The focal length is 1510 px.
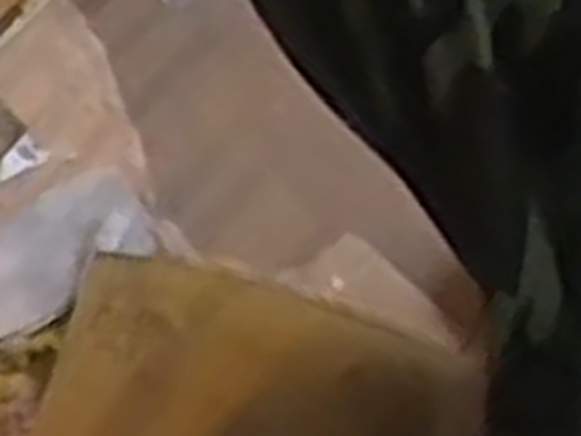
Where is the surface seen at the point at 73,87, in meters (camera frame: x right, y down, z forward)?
(-0.143, -0.086, 1.001)

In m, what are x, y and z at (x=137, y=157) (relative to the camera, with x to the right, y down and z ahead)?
(-0.097, -0.038, 0.961)

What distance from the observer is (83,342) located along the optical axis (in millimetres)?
882

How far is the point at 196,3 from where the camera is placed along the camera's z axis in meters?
1.052

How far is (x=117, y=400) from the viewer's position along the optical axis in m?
0.851

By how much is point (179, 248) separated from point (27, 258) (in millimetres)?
93

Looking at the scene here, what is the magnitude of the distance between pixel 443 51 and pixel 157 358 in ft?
1.105

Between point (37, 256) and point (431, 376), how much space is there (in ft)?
0.812

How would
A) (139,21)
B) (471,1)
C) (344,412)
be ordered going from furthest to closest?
(139,21)
(344,412)
(471,1)

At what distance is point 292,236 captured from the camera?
38.43 inches

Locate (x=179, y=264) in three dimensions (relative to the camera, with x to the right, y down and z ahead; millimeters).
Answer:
(-64, 27, 879)

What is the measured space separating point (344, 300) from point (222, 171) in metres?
0.125

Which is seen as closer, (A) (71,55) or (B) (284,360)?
(B) (284,360)

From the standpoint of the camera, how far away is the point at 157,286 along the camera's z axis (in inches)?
34.37

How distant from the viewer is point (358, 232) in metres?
0.954

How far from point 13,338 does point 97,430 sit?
0.089 metres

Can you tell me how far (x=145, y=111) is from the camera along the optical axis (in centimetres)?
99.1

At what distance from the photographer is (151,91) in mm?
986

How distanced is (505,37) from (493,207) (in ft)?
0.218

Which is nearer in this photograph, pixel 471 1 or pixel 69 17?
pixel 471 1

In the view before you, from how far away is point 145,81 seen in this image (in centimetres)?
98.4

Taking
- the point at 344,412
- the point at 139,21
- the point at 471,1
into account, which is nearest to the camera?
the point at 471,1

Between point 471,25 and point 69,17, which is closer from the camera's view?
point 471,25
